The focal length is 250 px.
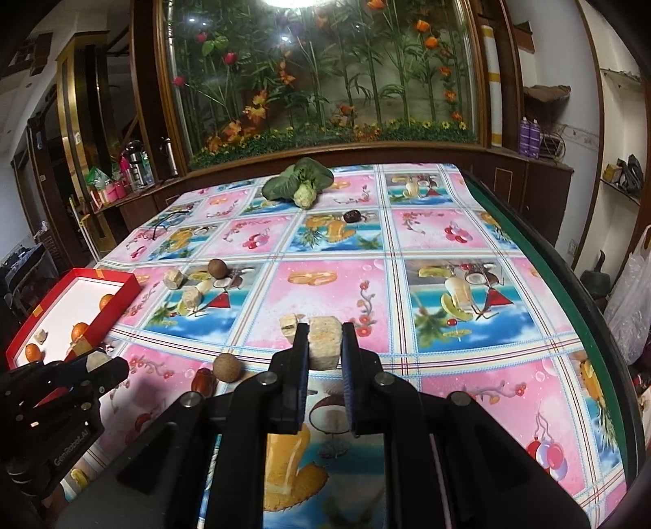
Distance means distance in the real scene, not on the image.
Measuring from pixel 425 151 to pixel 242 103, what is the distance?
3.334 ft

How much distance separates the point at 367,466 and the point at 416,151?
1.278 meters

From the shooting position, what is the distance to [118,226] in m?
1.632

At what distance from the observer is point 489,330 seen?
6.90 inches

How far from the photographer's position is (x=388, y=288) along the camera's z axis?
24.1 centimetres

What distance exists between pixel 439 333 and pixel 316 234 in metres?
0.222

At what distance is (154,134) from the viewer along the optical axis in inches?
47.99

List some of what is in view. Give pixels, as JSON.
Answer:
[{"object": "wide glass case", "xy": [325, 77]}]

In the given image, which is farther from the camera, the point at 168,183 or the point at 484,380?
the point at 168,183

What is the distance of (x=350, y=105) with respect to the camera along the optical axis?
43.66 inches

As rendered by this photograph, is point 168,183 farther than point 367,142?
Yes

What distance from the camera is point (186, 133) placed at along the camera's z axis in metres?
1.238

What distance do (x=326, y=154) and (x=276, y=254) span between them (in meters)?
1.017

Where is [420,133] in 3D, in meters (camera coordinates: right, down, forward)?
(0.514, -0.706, 1.102)

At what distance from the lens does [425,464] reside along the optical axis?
4.1 centimetres

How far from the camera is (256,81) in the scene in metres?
1.044

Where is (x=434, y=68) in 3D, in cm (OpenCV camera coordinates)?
(59.3, -105.8, 91.3)

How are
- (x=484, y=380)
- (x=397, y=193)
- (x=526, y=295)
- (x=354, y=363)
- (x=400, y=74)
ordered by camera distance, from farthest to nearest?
(x=400, y=74)
(x=397, y=193)
(x=526, y=295)
(x=484, y=380)
(x=354, y=363)
